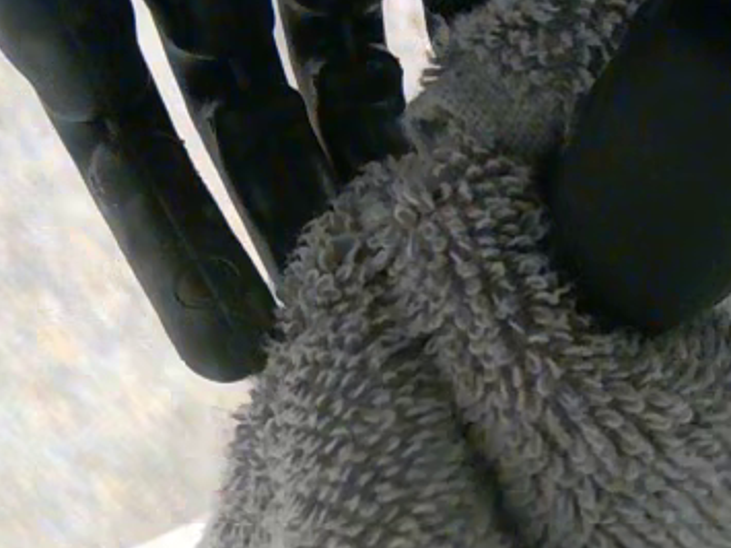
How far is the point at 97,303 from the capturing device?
70.1 cm

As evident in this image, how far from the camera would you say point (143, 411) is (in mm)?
716

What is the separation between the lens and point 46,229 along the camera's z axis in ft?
2.253

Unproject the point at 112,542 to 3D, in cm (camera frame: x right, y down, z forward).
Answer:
(-22.3, 23.8, 71.6)

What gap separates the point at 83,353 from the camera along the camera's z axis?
2.295 feet

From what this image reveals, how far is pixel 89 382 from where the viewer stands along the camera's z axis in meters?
0.703

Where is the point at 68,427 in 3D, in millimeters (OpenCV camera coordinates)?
(-250, 131, 701)

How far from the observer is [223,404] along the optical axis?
0.734 metres

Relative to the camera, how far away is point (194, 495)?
73.2cm

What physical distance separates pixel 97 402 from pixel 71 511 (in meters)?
0.099

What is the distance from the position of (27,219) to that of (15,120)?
0.076 meters

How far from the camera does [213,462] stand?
73.6 cm

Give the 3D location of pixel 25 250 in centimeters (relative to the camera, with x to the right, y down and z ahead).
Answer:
(-27.1, -1.7, 68.4)

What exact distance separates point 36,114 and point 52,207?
0.236 feet

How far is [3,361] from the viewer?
2.249 feet
